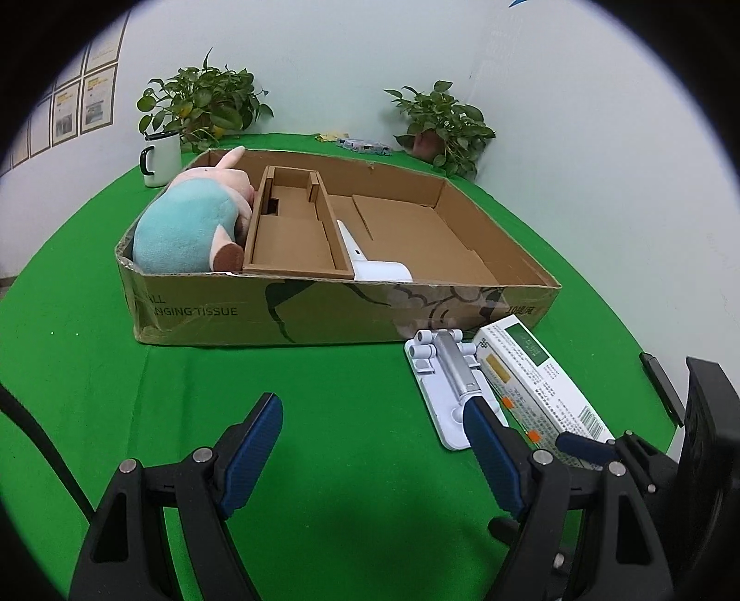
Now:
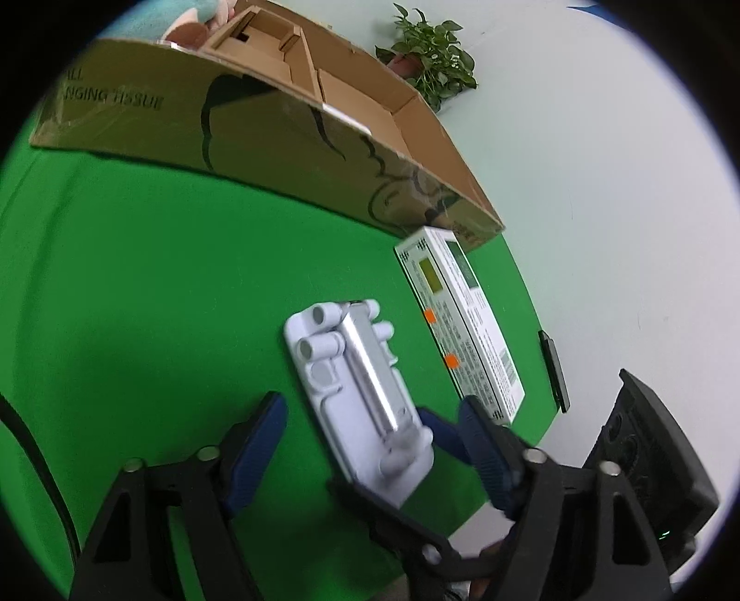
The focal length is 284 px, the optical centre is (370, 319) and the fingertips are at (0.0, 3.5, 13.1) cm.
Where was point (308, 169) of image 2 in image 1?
[367, 321]
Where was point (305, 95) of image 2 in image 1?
[338, 275]
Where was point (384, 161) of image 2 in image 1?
[423, 295]
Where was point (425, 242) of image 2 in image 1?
[485, 341]
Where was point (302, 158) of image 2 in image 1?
[359, 317]
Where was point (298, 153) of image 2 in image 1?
[354, 314]
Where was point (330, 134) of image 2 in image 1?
[369, 294]
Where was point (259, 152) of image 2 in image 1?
[325, 323]
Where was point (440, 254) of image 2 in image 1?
[500, 347]
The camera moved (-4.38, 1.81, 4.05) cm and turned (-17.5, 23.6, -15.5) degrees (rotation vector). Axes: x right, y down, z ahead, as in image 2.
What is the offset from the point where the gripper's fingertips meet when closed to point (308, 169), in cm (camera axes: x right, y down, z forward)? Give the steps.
Same point in image 1: (367, 321)
Lens distortion: too large to triangulate
Depth ≈ 15.9 cm
Right of the camera ≈ -3.9 cm
Down from the camera ≈ -9.5 cm
From the fingertips = (right, down, depth) - fingertips = (-3.9, -9.5, 15.9) - (0.0, 3.5, 13.1) = (-3.9, -13.0, 2.8) cm
Between the fingers? no
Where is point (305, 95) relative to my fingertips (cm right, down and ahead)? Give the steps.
Same point in image 1: (338, 275)
Lens distortion: too large to triangulate
Depth ≈ 11.1 cm
Right of the camera ≈ -3.4 cm
Down from the camera ≈ -11.7 cm
From the fingertips = (right, down, depth) - fingertips = (-3.4, -11.7, 11.1) - (0.0, 3.5, 13.1) = (-3.4, -15.2, -2.0) cm
Between the fingers? no
